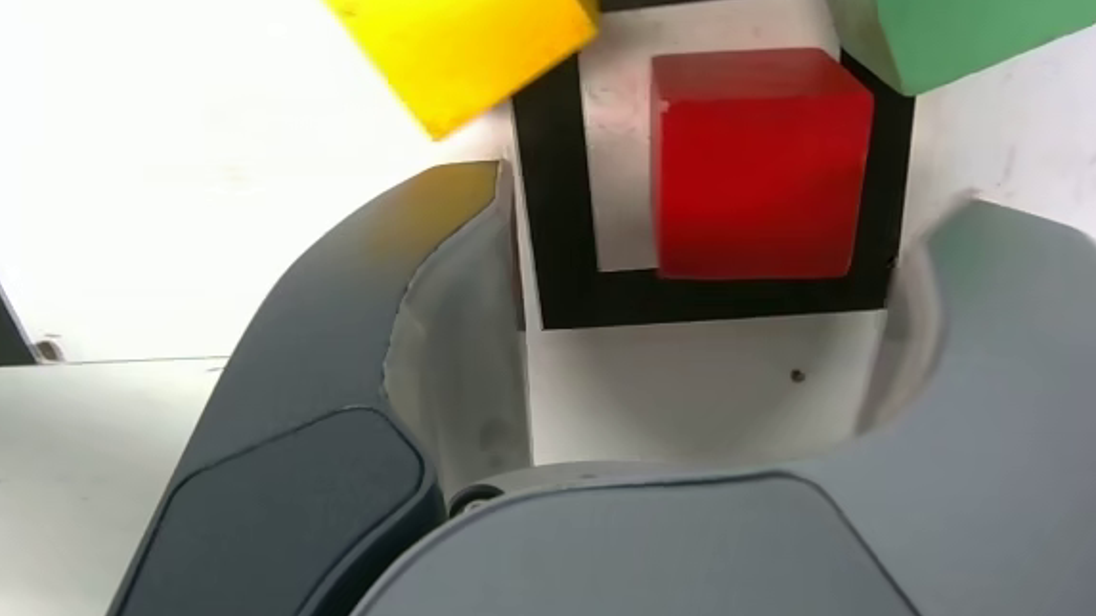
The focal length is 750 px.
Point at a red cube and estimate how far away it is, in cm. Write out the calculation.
Pixel: (760, 132)
Edges: (653, 163), (865, 163)
Apparent span = 865 - 653 = 212 px
Actual span ~ 4.1 cm
Depth = focal length * actual span / apparent span = 750 * 4.1 / 212 = 14.5 cm
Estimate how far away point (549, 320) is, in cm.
21.7
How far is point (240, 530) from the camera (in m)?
0.065
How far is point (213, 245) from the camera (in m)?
0.218
